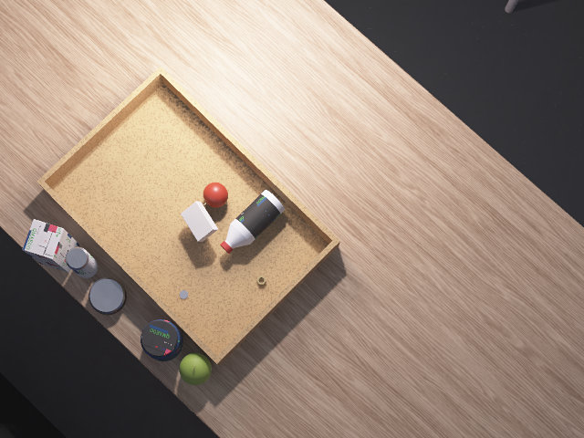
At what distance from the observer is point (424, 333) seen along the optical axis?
8.371ft

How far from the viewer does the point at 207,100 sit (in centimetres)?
265.9

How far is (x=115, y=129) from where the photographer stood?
2.639 meters

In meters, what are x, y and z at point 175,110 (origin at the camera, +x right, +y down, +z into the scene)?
(-0.283, -0.263, 2.650)

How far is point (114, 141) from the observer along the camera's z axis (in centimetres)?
263.2

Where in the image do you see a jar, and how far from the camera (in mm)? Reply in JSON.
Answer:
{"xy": [161, 340], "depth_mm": 2432}

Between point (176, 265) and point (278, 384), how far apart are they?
36.8cm

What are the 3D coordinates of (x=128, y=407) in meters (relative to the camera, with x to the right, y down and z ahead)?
(-0.510, 0.586, 3.386)

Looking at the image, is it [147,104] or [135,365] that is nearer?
[147,104]

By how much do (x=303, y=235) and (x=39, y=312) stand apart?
1212 mm

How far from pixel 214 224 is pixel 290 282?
227mm

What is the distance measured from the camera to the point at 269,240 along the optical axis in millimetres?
2588

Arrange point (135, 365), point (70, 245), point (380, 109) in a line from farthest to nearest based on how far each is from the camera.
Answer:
point (135, 365)
point (380, 109)
point (70, 245)

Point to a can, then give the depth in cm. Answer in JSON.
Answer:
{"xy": [107, 296], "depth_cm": 252.5}

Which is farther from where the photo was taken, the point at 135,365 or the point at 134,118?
the point at 135,365

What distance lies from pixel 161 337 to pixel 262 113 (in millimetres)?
608

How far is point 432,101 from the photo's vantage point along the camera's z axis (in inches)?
104.96

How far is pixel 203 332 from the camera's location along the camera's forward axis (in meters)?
2.542

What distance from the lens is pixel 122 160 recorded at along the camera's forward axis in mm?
2624
